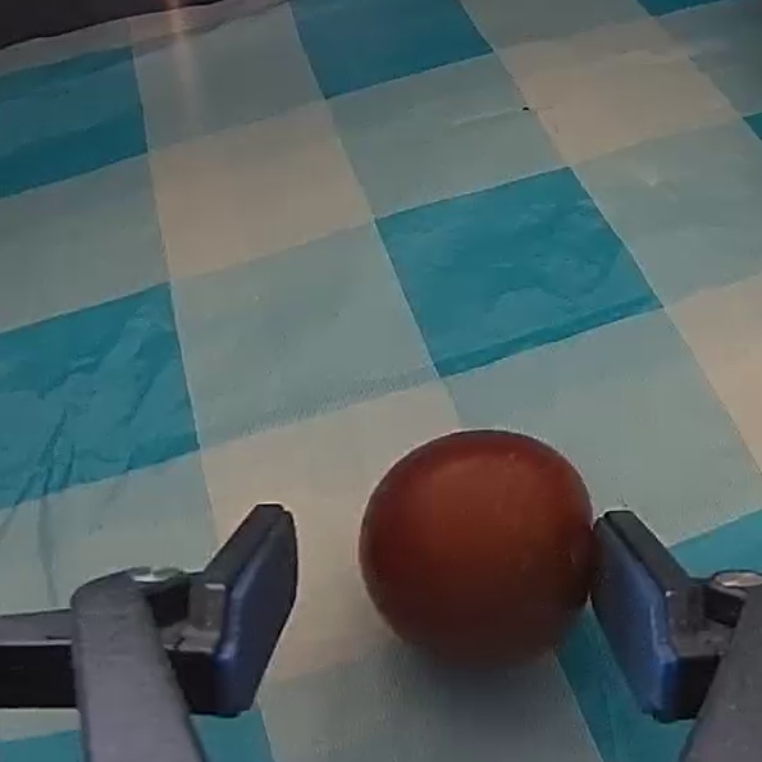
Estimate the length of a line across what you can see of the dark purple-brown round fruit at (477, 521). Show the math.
Actual size: about 3.6 cm
Opposite edges: (477, 430), (477, 665)
Size in pixels = 665 - 430 = 235 px
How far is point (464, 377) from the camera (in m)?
0.214
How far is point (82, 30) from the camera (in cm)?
31.8
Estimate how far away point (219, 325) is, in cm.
23.1
